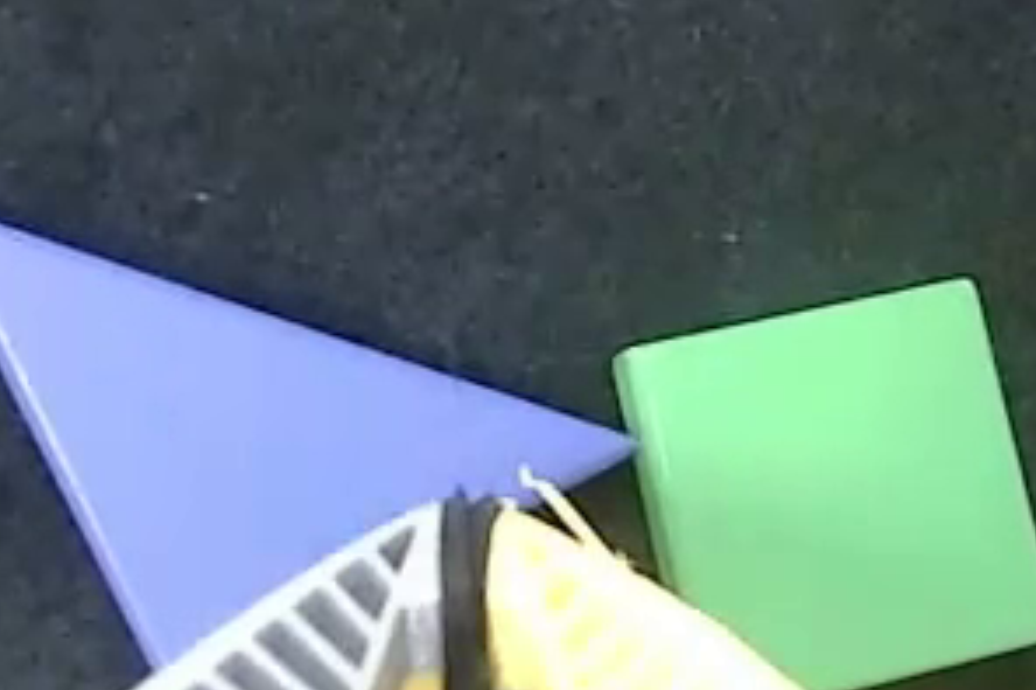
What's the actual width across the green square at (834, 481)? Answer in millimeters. 36 mm
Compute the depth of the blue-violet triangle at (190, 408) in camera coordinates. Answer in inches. 5.5 in
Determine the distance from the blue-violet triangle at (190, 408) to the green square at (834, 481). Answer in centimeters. 5.9 cm
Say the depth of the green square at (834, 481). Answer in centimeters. 14.7 cm
